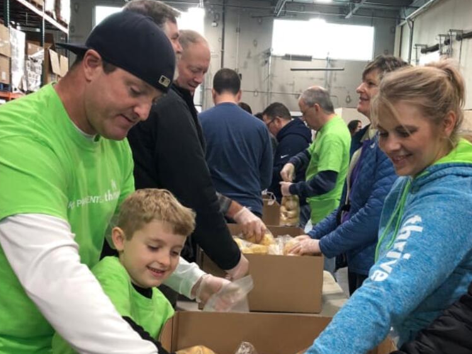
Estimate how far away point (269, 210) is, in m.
4.543
